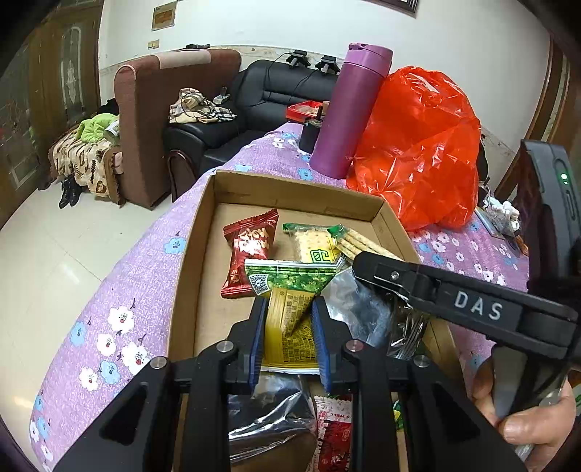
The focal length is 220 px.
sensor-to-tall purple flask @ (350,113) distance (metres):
0.27
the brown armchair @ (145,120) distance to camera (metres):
0.83
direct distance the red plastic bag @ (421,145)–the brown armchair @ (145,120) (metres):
1.19
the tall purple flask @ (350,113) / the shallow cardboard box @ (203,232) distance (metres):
0.25
